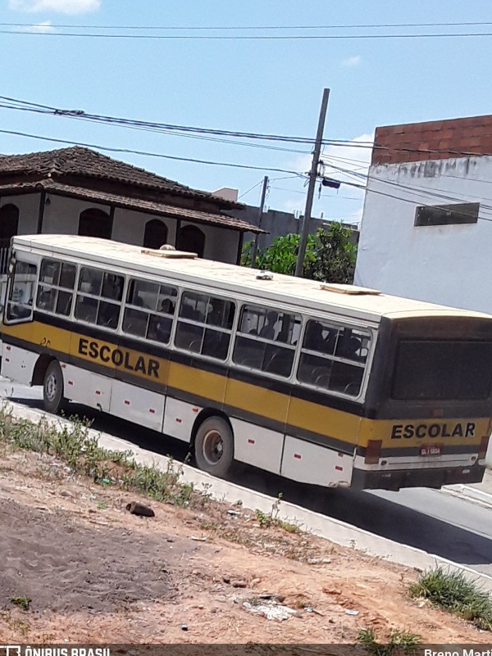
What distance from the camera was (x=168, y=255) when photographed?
15310 mm

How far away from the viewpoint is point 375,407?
36.4ft

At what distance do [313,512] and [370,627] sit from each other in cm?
522

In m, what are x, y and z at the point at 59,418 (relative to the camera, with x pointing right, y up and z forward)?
(-3.11, -1.50, 15.83)

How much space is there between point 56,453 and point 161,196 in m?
22.1

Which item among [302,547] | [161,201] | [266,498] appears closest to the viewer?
[302,547]

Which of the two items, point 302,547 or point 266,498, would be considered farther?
point 266,498

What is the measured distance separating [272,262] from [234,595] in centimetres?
3297

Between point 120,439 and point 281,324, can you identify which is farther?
point 120,439

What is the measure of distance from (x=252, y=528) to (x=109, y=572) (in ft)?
10.5

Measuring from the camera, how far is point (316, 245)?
39302 millimetres

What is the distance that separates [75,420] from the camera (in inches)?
588

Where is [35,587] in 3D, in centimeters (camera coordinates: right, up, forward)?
(-135, -167, 613)

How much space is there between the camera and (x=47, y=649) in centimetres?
528

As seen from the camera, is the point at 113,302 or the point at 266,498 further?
the point at 113,302

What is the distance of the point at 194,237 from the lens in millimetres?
33266

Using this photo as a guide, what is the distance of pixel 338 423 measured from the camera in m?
11.5

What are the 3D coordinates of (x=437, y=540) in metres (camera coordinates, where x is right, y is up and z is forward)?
(2.35, -2.62, 11.67)

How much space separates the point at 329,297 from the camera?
12.2 meters

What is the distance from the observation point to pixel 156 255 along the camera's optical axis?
15.3m

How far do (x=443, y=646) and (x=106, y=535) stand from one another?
283 cm

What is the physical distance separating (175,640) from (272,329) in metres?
7.16

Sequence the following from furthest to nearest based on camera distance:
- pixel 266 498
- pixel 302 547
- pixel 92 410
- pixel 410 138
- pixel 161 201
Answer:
1. pixel 161 201
2. pixel 410 138
3. pixel 92 410
4. pixel 266 498
5. pixel 302 547
